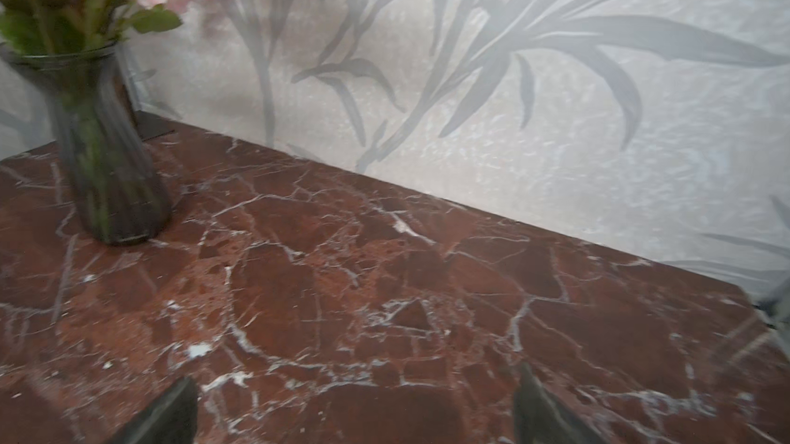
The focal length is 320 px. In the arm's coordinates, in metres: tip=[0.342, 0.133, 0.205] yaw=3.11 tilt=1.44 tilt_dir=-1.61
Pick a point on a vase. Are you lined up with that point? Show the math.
Vase: at (108, 159)
Where the gripper would land if lowered straight down: below the image
Error right in the image ≈ -0.281 m
Error up in the image ≈ 0.279 m
Image right, in the arm's axes = (cos(yaw), sin(yaw)) = (cos(3.11), sin(3.11)) = (-1.000, 0.032)
Image up, in the arm's axes = (-sin(yaw), cos(yaw)) = (-0.032, -1.000)
Move = error right × image right + error up × image up = -0.281 × (-1.000, 0.032) + 0.279 × (-0.032, -1.000) = (0.272, -0.288) m
Target = tip + move = (0.342, 0.133) + (0.272, -0.288) = (0.614, -0.155) m
Length of the move = √(0.272² + (-0.288)²) = 0.396 m
Lined up (within 0.02 m)? 0.396 ≥ 0.02, so no
